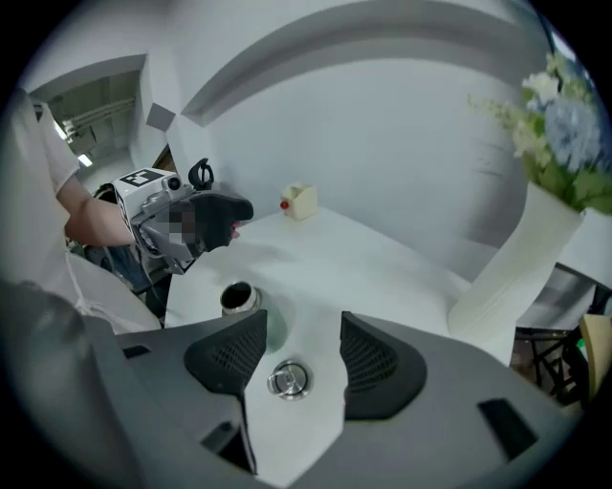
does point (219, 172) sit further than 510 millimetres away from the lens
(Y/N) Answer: Y
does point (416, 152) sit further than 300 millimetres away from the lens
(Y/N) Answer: Y
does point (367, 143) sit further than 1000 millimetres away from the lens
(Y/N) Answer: N
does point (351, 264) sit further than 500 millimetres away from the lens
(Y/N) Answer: N
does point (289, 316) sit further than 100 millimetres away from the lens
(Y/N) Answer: Y
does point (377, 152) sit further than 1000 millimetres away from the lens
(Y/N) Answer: N
